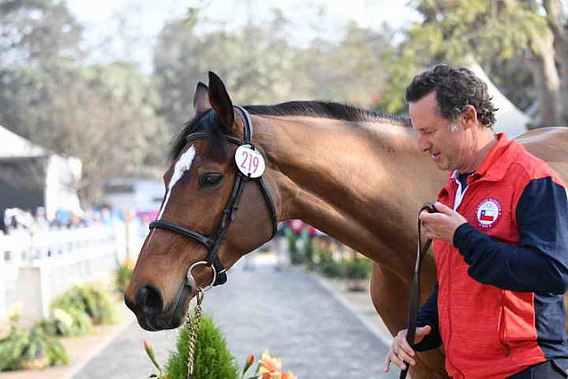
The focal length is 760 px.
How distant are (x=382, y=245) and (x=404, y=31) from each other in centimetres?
1110

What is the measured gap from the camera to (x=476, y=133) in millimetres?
2273

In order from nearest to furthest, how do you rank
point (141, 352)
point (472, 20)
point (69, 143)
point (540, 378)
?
point (540, 378)
point (141, 352)
point (472, 20)
point (69, 143)

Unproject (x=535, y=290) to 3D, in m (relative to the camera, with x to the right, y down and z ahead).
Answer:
(0.68, 0.27, 2.07)

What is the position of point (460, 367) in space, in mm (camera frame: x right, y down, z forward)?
(530, 534, 2295)

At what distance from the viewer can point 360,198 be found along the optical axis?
3.10m

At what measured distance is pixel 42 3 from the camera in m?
56.5

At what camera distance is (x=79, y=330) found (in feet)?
34.2

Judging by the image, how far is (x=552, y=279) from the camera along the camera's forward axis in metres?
2.04

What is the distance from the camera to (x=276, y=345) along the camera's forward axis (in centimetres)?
933

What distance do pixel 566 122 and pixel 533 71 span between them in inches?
40.9

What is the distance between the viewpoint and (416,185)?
127 inches

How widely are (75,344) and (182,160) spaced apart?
7.72 m

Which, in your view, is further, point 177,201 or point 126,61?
point 126,61

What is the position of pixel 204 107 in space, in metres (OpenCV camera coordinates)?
(-0.33, -0.34, 3.14)

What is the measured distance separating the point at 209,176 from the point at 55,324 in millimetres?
8041

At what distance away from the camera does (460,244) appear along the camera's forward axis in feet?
6.93

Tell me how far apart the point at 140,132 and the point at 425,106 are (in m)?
44.2

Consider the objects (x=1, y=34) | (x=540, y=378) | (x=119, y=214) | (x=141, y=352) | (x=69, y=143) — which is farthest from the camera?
(x=1, y=34)

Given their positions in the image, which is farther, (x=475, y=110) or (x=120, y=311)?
(x=120, y=311)

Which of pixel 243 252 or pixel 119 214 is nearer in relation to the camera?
pixel 243 252

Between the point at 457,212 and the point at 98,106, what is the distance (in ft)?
131

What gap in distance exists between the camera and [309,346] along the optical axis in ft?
30.6
